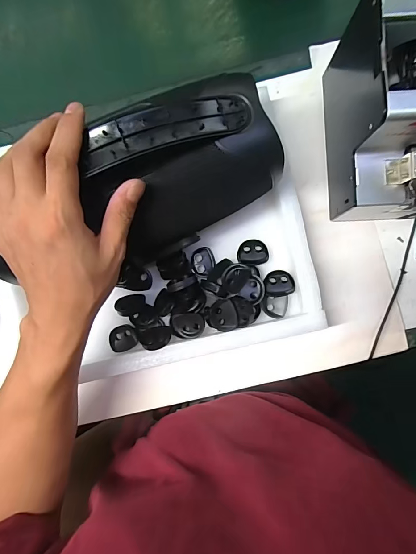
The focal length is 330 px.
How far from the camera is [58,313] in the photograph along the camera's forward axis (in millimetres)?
256

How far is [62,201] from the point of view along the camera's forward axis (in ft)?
0.755

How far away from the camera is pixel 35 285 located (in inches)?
9.81

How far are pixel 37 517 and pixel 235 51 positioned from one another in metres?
0.558

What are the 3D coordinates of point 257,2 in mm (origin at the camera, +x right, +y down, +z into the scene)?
(65, -360, 428)

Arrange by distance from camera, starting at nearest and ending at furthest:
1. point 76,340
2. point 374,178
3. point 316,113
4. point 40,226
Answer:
point 40,226 → point 76,340 → point 374,178 → point 316,113

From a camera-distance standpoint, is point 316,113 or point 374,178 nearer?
point 374,178

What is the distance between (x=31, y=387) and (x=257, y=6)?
519mm

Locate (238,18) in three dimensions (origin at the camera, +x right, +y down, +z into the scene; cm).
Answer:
(4.0, -34.3, 43.2)

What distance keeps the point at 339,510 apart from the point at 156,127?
0.966ft

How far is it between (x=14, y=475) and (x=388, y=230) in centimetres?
46.8

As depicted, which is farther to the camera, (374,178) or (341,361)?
(341,361)

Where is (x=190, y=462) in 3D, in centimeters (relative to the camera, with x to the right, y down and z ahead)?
(-1.5, 16.7, 29.2)

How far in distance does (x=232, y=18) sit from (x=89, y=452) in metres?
0.703

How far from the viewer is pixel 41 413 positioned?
0.912ft

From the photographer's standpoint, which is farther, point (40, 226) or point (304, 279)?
point (304, 279)

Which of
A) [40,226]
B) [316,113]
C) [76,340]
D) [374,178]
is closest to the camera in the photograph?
[40,226]

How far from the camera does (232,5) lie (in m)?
0.433

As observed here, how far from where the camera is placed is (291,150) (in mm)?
408

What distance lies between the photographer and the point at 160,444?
33.6cm

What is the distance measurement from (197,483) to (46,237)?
0.739ft

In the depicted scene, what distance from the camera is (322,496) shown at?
0.730 ft

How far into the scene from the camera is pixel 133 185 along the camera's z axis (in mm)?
252
